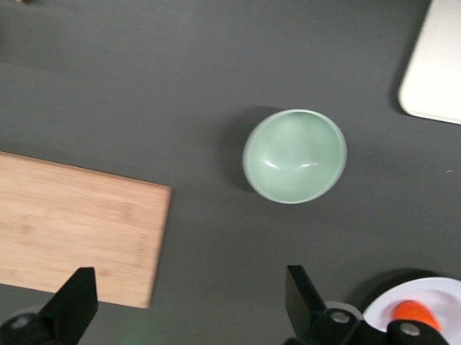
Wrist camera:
The arm's lateral step to align the jaws with the wooden cutting board at pixel (34,220) is 11 inches to the left.
The forward distance from the fingertips along the gripper's axis to the wooden cutting board at pixel (34,220) is 14 inches.
